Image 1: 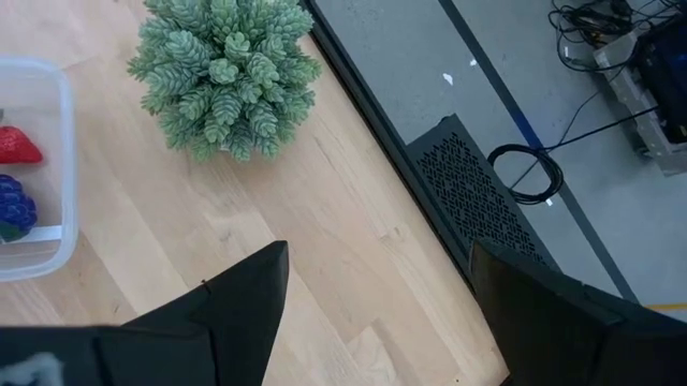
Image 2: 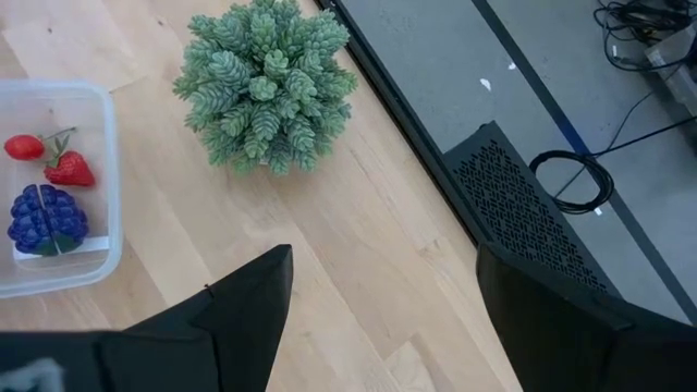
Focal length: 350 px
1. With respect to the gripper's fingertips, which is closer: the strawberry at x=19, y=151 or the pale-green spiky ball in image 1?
The pale-green spiky ball
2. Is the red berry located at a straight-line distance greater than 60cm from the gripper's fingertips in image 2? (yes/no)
No
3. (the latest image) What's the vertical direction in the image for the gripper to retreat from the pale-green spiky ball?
Down
